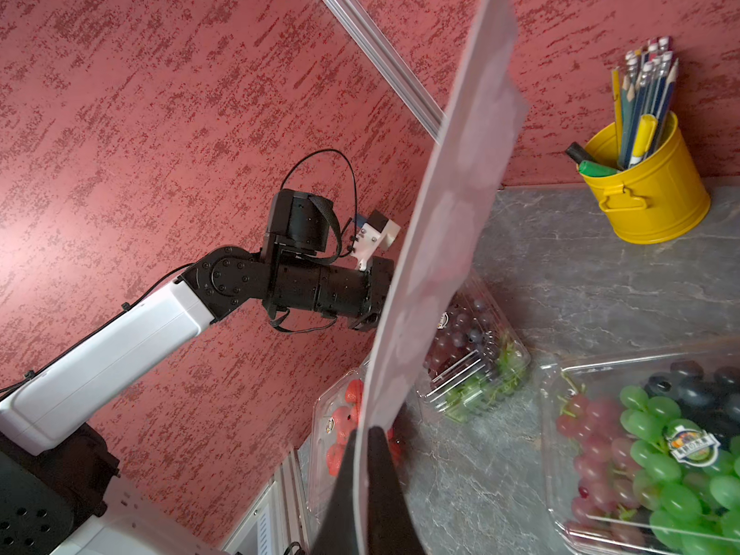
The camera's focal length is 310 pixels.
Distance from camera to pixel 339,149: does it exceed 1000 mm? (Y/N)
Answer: N
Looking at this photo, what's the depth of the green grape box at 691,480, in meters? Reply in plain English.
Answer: The camera is separated from the green grape box at 691,480 by 0.212 m.
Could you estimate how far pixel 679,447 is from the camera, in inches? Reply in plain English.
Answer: Pixel 679,447 has a depth from the camera of 8.4 in.
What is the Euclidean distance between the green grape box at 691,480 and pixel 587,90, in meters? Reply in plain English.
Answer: Pixel 587,90 lies at a distance from the green grape box at 691,480 of about 0.413 m.
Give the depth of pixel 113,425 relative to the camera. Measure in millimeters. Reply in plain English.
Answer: The range from the camera to pixel 113,425 is 576 mm.
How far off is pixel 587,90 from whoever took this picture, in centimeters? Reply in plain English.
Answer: In this image, the depth of pixel 587,90 is roughly 41.3 cm.
